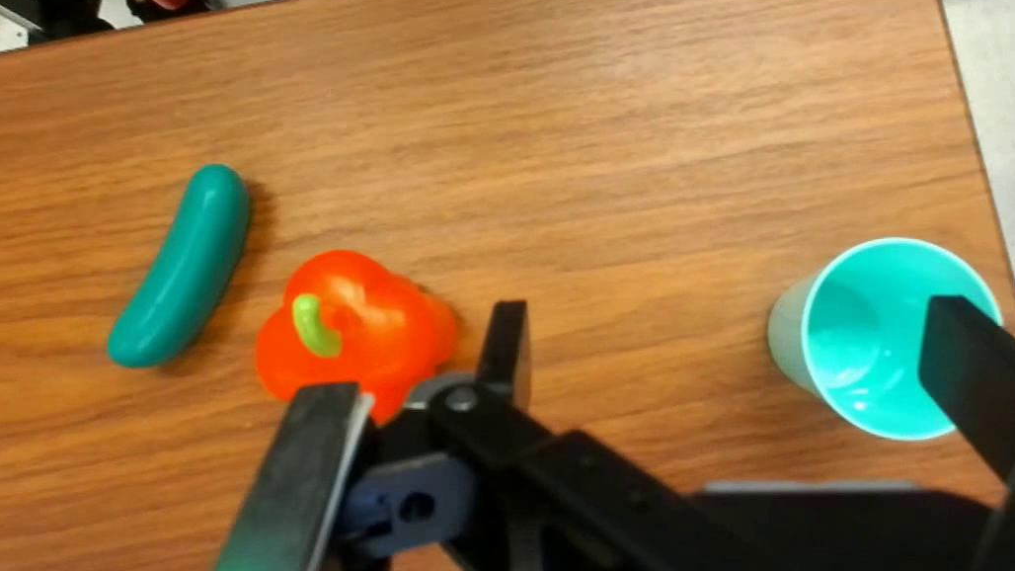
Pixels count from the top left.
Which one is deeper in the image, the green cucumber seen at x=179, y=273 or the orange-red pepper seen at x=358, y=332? The green cucumber is further away.
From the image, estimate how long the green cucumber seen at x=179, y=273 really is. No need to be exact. I'd guess 7 centimetres.
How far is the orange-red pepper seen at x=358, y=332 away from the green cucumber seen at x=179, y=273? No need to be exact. ~8 centimetres
